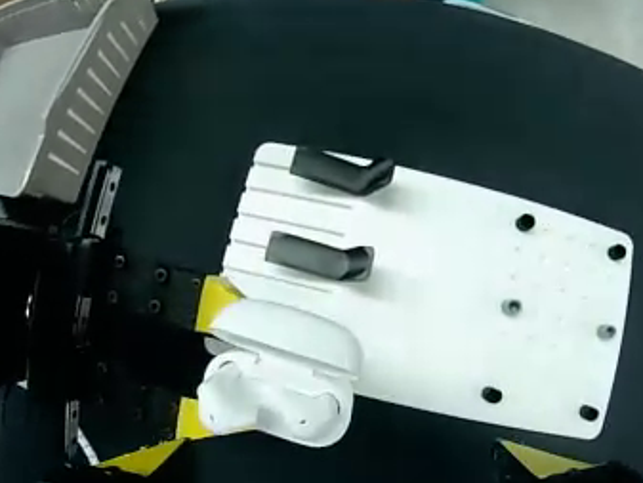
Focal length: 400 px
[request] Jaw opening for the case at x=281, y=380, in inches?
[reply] 1.8 in
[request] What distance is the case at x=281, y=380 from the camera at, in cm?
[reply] 12.3 cm
